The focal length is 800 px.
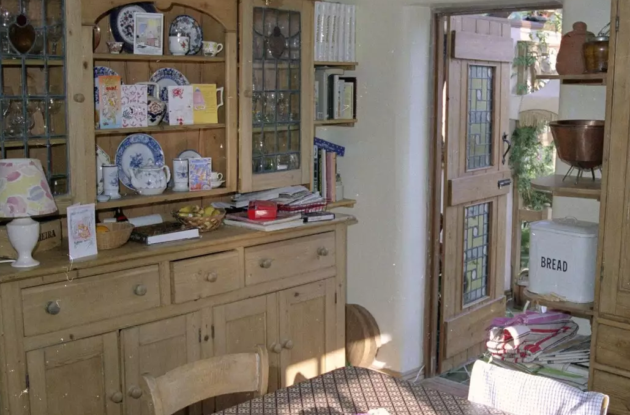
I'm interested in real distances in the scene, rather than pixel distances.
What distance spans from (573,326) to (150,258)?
1696mm

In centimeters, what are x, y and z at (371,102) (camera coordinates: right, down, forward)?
(29, -54, 416)

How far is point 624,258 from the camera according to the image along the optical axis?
2770 millimetres

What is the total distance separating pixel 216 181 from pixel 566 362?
168cm

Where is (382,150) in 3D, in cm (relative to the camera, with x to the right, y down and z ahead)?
(35, -30, 414)

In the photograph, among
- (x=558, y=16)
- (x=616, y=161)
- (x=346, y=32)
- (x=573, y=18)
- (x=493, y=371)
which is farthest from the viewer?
(x=558, y=16)

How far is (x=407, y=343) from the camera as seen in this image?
13.9 ft

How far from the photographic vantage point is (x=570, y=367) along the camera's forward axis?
10.1 feet

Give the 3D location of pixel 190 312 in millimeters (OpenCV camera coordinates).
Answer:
(-510, 428, 3302)

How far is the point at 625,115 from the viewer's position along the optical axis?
8.87ft

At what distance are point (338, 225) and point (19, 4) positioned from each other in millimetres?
1723

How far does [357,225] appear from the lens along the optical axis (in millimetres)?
4299

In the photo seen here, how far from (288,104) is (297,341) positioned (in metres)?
1.12

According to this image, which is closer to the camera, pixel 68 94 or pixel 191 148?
pixel 68 94

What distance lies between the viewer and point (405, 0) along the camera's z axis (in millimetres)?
3933

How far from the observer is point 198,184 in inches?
139

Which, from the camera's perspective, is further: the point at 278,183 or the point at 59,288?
the point at 278,183

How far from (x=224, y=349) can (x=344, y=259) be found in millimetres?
797

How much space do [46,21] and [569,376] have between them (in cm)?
236

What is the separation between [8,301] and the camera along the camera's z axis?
109 inches

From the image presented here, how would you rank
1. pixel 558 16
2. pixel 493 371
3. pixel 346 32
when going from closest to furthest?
pixel 493 371, pixel 346 32, pixel 558 16

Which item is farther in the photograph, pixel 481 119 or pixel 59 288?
pixel 481 119

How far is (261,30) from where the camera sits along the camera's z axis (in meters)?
3.61
